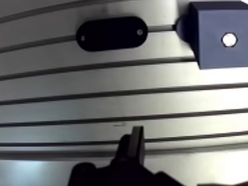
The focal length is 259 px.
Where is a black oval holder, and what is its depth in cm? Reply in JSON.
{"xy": [111, 33], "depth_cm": 34.8}
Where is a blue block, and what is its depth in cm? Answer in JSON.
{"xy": [223, 35], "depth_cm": 29.2}
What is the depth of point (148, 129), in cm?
44.9
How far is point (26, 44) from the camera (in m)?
0.368
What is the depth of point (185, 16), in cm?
34.0
